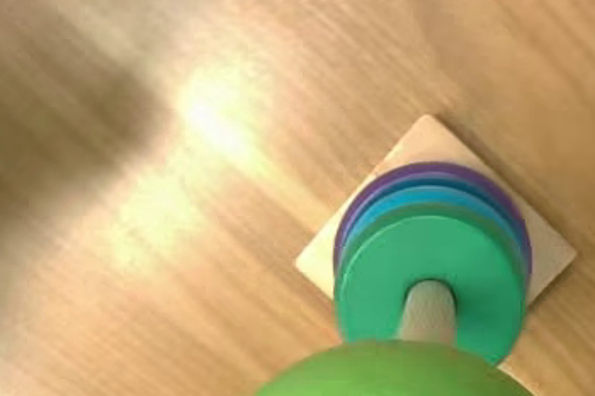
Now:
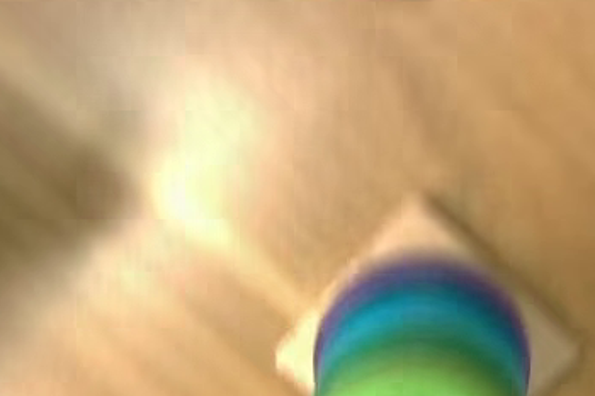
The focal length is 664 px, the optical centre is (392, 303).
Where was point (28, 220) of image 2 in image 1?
[64, 137]
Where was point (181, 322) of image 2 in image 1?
[207, 233]
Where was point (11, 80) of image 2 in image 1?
[48, 3]
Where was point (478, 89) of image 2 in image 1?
[486, 13]
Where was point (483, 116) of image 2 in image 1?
[490, 38]
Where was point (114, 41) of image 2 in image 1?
out of view
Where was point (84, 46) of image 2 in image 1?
out of view
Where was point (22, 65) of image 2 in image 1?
out of view
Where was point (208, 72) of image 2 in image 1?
out of view
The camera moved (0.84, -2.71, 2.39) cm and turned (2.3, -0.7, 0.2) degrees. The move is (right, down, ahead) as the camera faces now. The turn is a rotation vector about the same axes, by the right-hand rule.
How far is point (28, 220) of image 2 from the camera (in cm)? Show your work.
Same point in image 1: (64, 137)
Lens distortion: small
Without the rotation = (64, 137) rotated by (-2.3, 0.7, -0.2) degrees = (76, 167)
Parallax in y = 167 − 220 = -53 px
Pixels from centre = 167 − 303 = -136 px
Depth = (focal length × move down − pixels from centre × move ahead) / parallax = (664 × (-2.71) − (-136) × 2.39) / (-53) = (-1799.44 − (-325.04)) / (-53) = -1474.4 / (-53) = 27.8 cm
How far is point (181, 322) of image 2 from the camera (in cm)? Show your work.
Same point in image 1: (207, 233)
Lens distortion: small
Without the rotation = (207, 233) rotated by (-2.3, 0.7, -0.2) degrees = (216, 261)
Parallax in y = 261 − 322 = -61 px
Pixels from centre = 261 − 303 = -42 px
Depth = (focal length × move down − pixels from centre × move ahead) / parallax = (664 × (-2.71) − (-42) × 2.39) / (-61) = (-1799.44 − (-100.38)) / (-61) = -1699.06 / (-61) = 27.9 cm
